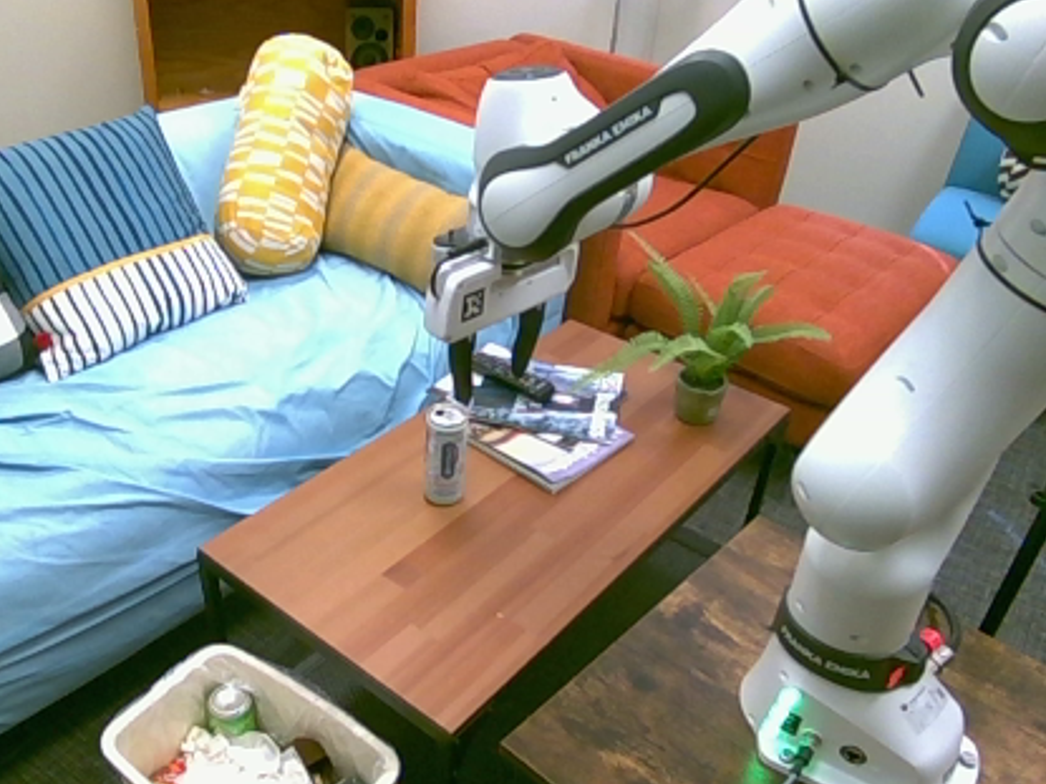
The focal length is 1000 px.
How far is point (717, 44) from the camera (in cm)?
71.2
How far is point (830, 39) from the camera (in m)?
0.672
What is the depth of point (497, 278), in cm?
101.4
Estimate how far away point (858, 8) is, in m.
0.653
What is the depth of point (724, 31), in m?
0.714
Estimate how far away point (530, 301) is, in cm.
106.6
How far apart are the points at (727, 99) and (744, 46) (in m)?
0.038
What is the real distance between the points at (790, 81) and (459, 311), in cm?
38.3
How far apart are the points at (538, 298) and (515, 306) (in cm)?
3.6
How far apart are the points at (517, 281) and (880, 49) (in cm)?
43.1
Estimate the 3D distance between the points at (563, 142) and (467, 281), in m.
0.213
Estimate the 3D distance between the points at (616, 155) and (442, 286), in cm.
25.4
